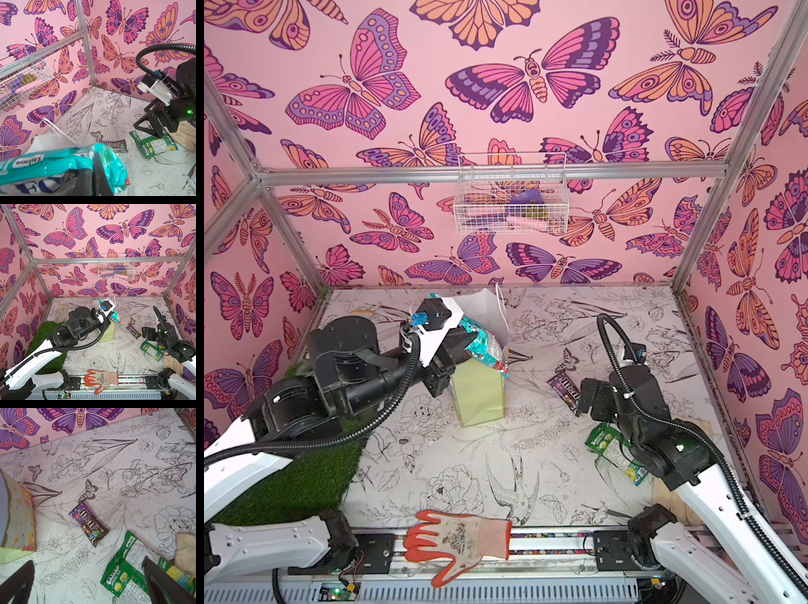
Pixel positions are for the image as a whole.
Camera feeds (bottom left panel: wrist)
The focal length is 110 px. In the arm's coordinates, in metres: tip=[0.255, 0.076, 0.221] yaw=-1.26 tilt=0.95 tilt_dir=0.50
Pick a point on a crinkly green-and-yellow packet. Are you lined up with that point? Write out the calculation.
Crinkly green-and-yellow packet: at (122, 577)
Spot straight below the gripper: (109, 564)
Gap right in the image ≈ 0.027 m
Gap up in the image ≈ -0.023 m
Image right, in the arm's axes = (cos(yaw), sin(yaw)) = (cos(-1.26), sin(-1.26)) = (0.306, -0.952)
Image up, in the arm's axes = (-sin(yaw), cos(yaw)) = (0.952, 0.306)
Move = gap right × image right + gap up × image up = 0.027 × (0.306, -0.952) + (-0.023) × (0.952, 0.306) = (-0.014, -0.033) m
New position = tip + move = (0.255, 0.076) + (-0.014, -0.033) = (0.241, 0.043) m
Length of the move = √((-0.014)² + (-0.033)²) = 0.036 m
Lined up (within 0.02 m)? 0.036 ≥ 0.02, so no
